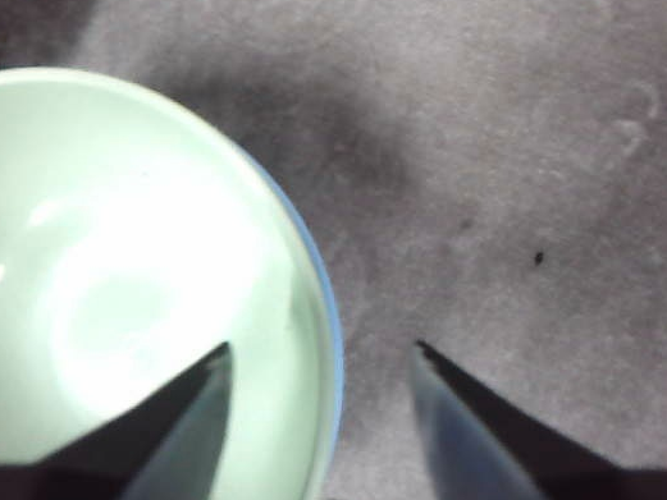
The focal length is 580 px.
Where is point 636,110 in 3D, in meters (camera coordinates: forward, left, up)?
(0.177, -0.092, 0.042)

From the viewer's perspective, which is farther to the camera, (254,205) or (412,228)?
(412,228)

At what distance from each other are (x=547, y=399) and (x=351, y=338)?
6.3 centimetres

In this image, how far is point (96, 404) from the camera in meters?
0.187

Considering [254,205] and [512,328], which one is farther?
[512,328]

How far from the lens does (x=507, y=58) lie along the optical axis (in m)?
0.183

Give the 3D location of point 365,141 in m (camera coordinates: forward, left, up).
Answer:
(0.188, -0.010, 0.036)

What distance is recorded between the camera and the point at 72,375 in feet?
0.615

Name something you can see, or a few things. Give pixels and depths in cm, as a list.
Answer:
- green bowl (96, 311): 18.8 cm
- blue bowl (334, 345): 13.6 cm

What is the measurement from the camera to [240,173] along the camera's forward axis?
0.135 meters

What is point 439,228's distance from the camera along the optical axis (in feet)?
0.608

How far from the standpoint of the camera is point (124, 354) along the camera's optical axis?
0.614 feet

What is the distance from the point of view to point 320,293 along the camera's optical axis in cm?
13.5

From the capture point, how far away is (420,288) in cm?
18.6

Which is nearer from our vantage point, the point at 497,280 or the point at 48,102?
the point at 48,102

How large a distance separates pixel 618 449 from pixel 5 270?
196 millimetres

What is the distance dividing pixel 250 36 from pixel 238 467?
13.7cm

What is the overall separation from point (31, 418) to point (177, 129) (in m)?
0.106
